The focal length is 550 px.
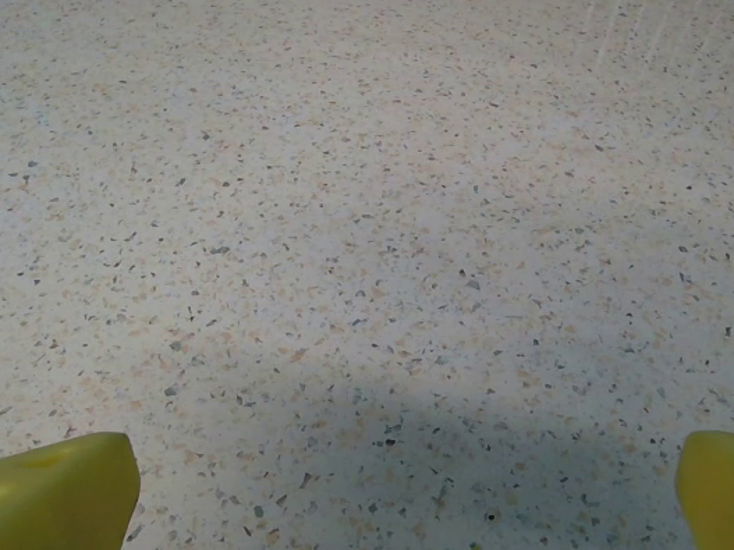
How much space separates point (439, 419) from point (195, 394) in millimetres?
81

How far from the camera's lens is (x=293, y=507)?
162 millimetres

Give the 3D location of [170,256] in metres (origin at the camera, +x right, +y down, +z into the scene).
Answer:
(-0.078, -0.007, 0.221)

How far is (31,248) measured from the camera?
0.225m

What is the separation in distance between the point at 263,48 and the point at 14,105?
132mm

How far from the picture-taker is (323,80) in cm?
29.4

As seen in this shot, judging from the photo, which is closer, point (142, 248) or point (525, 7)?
point (142, 248)

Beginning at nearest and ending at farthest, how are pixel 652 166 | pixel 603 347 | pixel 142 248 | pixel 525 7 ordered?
1. pixel 603 347
2. pixel 142 248
3. pixel 652 166
4. pixel 525 7

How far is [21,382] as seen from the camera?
0.620ft

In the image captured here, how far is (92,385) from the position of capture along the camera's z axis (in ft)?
0.616

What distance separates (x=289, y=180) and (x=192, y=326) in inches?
3.18

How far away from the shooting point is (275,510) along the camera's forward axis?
6.37 inches

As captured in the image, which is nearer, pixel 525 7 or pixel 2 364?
pixel 2 364

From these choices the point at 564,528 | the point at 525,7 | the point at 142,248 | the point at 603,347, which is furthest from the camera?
the point at 525,7

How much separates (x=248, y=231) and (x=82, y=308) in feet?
0.220

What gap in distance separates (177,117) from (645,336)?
0.774 ft

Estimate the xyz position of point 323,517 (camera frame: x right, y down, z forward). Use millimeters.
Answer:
(-12, 70, 160)

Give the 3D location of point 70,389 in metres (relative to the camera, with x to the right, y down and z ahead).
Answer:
(-0.098, 0.038, 0.187)

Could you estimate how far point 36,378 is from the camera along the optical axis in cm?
19.0

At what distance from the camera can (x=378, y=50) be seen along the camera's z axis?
1.021ft

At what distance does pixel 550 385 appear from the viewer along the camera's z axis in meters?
0.183

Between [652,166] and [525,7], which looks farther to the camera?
[525,7]

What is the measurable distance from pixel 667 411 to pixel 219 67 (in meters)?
0.273
